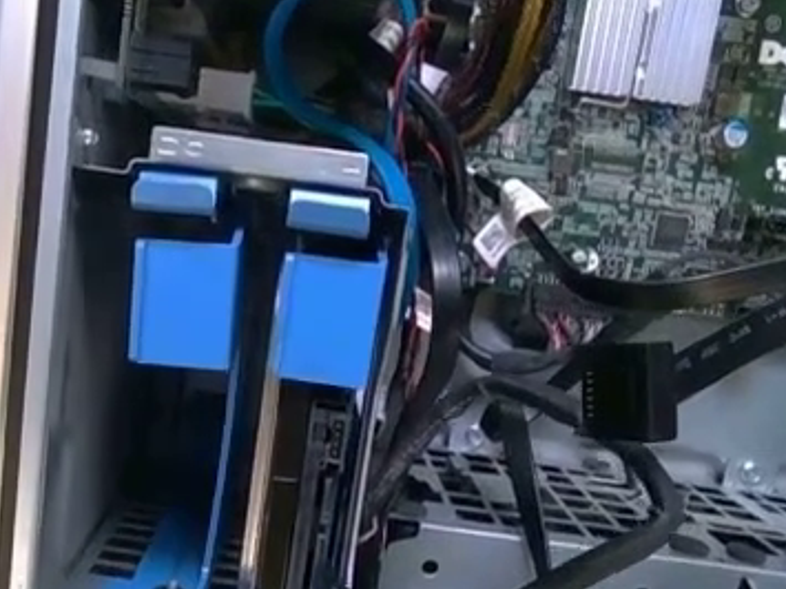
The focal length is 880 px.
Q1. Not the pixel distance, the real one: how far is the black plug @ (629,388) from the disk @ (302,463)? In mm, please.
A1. ~84 mm.

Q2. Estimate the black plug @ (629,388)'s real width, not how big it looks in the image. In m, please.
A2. ~0.013 m.

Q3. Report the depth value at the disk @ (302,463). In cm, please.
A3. ~19.2 cm.

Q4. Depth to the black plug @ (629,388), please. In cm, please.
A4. ~12.2 cm.

